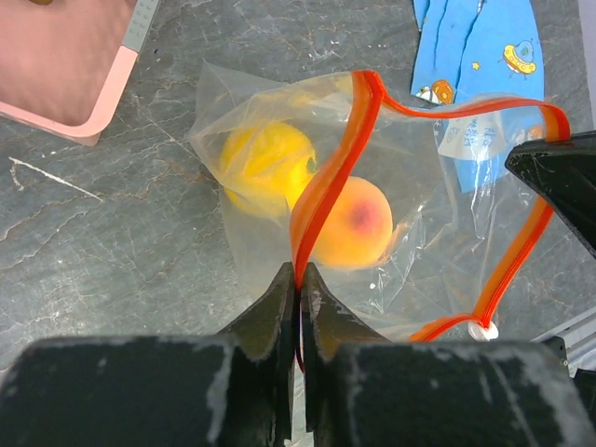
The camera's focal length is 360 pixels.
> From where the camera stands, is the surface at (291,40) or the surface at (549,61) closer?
That's the surface at (291,40).
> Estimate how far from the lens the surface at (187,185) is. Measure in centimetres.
Maybe 31.9 cm.
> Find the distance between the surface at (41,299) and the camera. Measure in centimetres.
It's roughly 27.5 cm from the lens.
